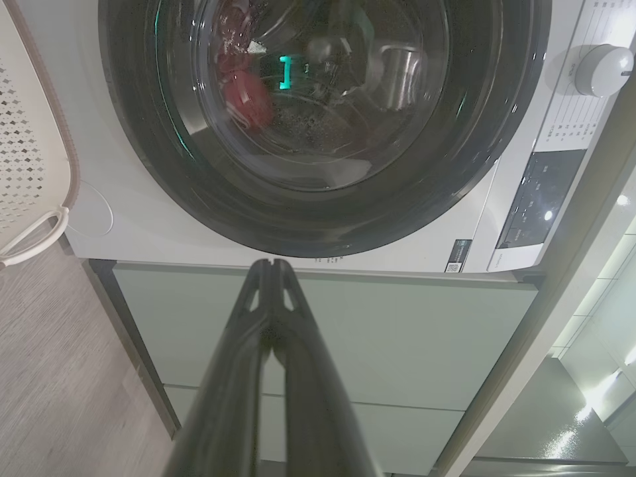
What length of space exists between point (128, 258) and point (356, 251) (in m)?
0.432

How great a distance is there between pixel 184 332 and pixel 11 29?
610mm

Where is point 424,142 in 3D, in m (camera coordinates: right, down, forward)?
(0.137, -0.124, 0.443)

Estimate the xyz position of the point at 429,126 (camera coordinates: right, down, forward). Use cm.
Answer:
(14.1, -14.3, 43.7)

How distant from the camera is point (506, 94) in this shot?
0.388m

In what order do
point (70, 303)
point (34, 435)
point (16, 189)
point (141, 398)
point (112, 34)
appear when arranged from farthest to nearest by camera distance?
point (141, 398) > point (70, 303) > point (34, 435) > point (16, 189) > point (112, 34)

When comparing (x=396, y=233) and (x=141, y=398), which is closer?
(x=396, y=233)

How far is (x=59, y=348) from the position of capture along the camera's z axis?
585 mm

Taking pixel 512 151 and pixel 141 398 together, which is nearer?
pixel 512 151

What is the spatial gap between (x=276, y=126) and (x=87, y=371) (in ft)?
2.223

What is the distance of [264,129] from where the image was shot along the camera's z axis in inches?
20.14

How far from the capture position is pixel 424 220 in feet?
1.547

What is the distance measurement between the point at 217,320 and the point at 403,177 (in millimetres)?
480

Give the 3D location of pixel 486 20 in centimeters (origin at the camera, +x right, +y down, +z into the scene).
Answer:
(17.7, -23.0, 36.2)

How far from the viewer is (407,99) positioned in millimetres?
445

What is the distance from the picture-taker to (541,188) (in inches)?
19.92

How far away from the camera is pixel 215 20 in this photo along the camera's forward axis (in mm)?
435

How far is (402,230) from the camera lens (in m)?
0.485

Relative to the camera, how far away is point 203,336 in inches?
28.63

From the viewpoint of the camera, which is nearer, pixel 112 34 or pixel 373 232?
pixel 112 34

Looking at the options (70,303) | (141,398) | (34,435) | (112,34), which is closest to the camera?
(112,34)

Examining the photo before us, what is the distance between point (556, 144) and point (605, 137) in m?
0.080

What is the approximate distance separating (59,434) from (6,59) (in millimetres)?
671
